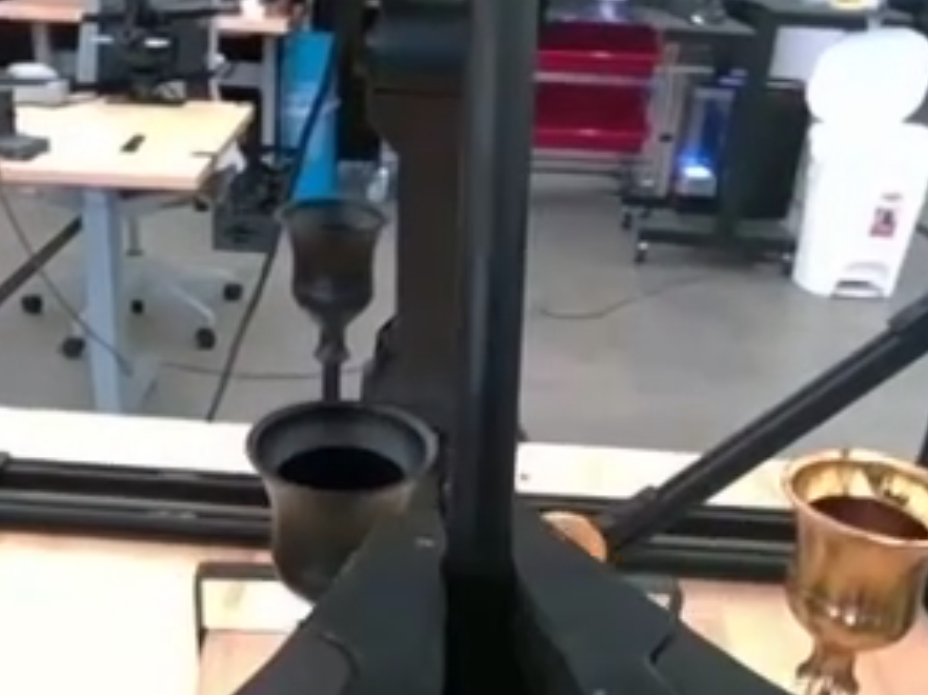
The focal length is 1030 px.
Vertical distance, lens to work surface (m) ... 0.460
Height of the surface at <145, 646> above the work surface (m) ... 0.000
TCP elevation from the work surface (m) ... 0.392
